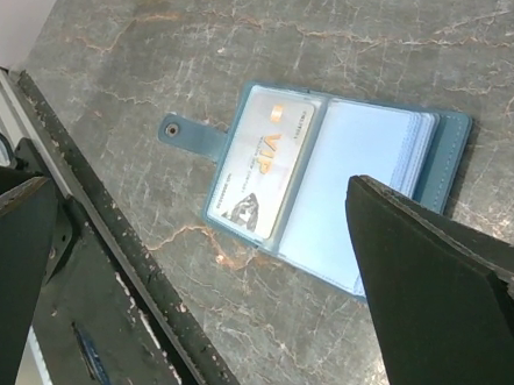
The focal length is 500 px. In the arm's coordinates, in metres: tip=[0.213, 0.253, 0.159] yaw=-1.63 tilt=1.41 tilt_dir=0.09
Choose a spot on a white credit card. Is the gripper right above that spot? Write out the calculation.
White credit card: pixel (277, 115)
Spot straight below the gripper: (413, 261)
Gap right in the picture ~ -0.066 m
Gap up in the picture ~ 0.100 m
Picture right, in the arm's axes = (cos(yaw), sin(yaw)) = (cos(-1.63), sin(-1.63)) = (-0.059, -0.998)
Picture up, in the arm's axes = (-sin(yaw), cos(yaw)) = (0.998, -0.059)
Move = gap right * picture right + gap up * picture up = -0.066 * (-0.059, -0.998) + 0.100 * (0.998, -0.059) = (0.104, 0.060) m
New position = tip + move = (0.213, 0.253) + (0.104, 0.060) = (0.317, 0.313) m
Distance to move = sqrt(0.104**2 + 0.060**2) = 0.120 m
Lined up (within 0.02 m)? 0.120 >= 0.02, so no
